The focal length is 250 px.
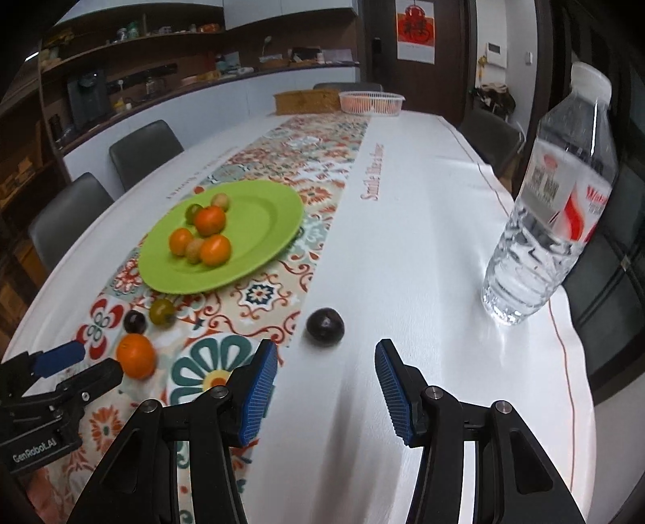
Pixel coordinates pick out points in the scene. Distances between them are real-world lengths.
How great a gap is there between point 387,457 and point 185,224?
13.82 inches

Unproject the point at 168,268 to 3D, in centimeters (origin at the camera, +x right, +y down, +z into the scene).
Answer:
(-17.6, -1.0, 23.8)

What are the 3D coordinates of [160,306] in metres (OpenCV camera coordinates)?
(-0.150, 0.026, 0.188)

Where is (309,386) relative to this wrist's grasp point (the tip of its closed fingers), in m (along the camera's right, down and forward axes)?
(-0.013, 0.040, 0.034)

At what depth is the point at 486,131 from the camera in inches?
18.93

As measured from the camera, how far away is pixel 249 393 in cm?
7.9

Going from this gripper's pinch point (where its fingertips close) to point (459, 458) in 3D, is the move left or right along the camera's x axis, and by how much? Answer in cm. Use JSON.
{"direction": "right", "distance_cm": 3.4}

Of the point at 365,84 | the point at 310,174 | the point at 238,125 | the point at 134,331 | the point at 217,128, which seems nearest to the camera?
the point at 134,331

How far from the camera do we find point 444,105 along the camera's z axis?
1646 mm

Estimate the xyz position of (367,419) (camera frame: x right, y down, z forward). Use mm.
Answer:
(27, 94, 144)

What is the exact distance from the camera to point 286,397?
158 mm

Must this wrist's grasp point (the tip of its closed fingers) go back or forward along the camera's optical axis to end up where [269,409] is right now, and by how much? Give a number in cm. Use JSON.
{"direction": "forward", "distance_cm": 2.2}

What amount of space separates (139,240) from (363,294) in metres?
0.346

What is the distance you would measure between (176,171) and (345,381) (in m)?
0.627

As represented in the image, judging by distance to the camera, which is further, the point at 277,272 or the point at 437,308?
the point at 277,272

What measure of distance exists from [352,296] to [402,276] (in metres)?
0.054

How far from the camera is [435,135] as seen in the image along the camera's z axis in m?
0.580

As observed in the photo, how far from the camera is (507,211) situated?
305 millimetres

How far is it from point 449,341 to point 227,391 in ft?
0.555

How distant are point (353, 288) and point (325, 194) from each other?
0.572 ft

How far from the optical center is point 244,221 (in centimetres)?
29.6

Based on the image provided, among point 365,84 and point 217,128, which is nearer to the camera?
point 365,84

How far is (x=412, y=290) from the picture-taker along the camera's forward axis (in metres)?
0.216

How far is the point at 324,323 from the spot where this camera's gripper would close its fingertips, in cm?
4.5

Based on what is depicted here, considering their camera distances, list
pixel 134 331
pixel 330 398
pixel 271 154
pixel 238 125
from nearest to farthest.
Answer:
1. pixel 330 398
2. pixel 134 331
3. pixel 271 154
4. pixel 238 125

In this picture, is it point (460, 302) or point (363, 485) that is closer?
point (363, 485)

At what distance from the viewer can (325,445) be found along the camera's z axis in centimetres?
13.4
